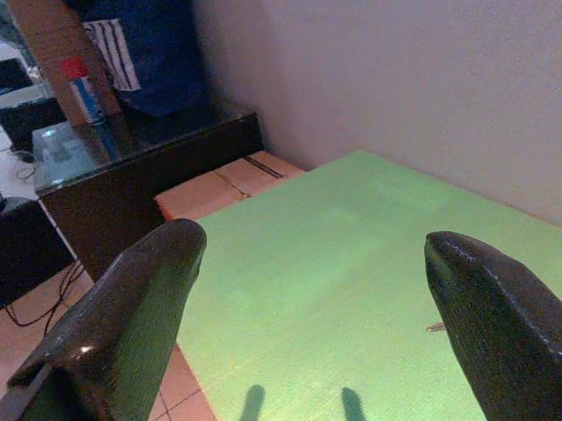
- Determine whether the point at (430, 183) is positioned at a distance of less than 40 centimetres from the camera. Return JSON.
- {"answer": false}
- Determine whether the point at (240, 147) is positioned at a distance of less than 40 centimetres from the camera. Return JSON.
- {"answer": false}
- Determine whether the point at (300, 117) is positioned at a distance of less than 200 centimetres from the camera. Return JSON.
- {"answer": true}
- Determine whether the point at (338, 43) is positioned at a distance of less than 30 centimetres from the camera. Return JSON.
- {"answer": false}
- Determine whether the point at (451, 296) is positioned at a distance of less than 4 centimetres from the camera. Return JSON.
- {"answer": false}
- Determine whether the point at (63, 189) is positioned at a distance of less than 200 centimetres from the camera. Return JSON.
- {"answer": true}
- distance camera the point at (283, 216)
[centimeters] Return JSON.
- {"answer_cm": 53.4}
